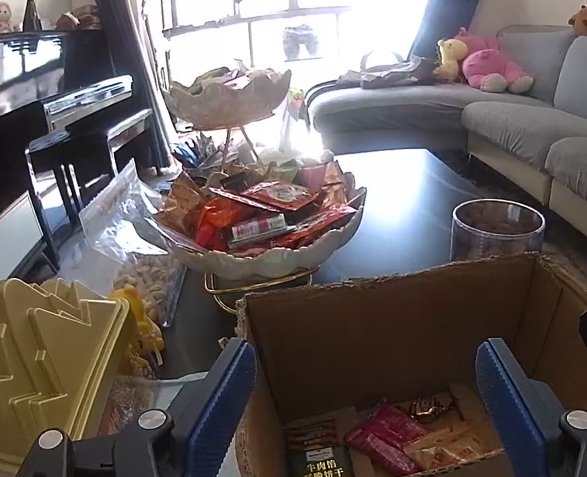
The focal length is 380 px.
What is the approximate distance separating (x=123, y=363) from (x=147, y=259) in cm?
19.9

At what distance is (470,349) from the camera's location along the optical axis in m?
0.292

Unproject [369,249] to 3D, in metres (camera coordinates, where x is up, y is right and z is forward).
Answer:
(-0.016, 0.115, 0.572)

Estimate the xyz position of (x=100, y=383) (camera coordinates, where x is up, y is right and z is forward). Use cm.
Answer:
(-11.2, -15.9, 26.5)

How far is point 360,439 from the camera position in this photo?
0.275 metres

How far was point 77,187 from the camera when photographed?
73.81 inches

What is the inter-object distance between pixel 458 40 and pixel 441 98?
83.4cm

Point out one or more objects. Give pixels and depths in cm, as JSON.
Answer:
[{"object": "green biscuit packet", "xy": [320, 469], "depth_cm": 25.6}, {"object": "cardboard box", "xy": [433, 320], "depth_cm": 27.2}, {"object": "tiered white snack tray", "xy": [272, 256], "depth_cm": 39.2}]

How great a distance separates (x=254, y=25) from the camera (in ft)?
11.735

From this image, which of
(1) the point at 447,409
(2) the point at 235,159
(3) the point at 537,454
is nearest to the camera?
(3) the point at 537,454

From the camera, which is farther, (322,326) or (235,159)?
(235,159)

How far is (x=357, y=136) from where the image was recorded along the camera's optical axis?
6.020 ft

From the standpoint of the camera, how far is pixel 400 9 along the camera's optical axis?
3087mm

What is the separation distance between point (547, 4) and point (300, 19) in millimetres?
2493

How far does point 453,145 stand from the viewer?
177.6cm

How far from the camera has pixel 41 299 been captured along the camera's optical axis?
263mm

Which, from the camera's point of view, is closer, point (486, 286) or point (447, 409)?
point (486, 286)

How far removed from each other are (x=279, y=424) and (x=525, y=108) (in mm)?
1716
